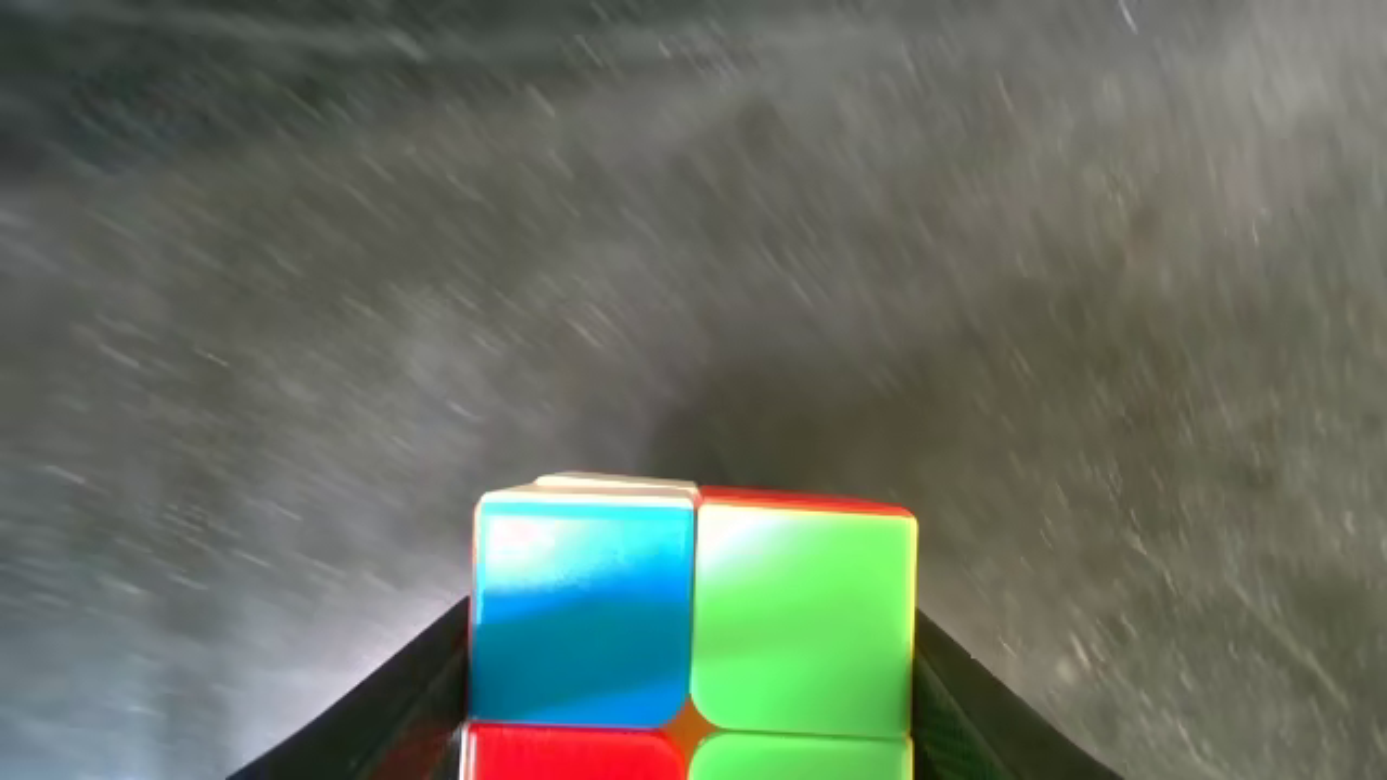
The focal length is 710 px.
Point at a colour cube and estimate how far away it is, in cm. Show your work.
Position in the image: (696, 609)
Endpoints: (472, 624), (910, 635)
Apparent span = sqrt((910 - 472)^2 + (635 - 624)^2) = 438 px
True span: about 5.4 cm
Distance from the camera = focal length * true span / apparent span = 710 * 5.4 / 438 = 8.8 cm
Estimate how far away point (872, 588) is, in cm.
8.8
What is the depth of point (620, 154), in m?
0.19
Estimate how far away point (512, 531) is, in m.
0.09
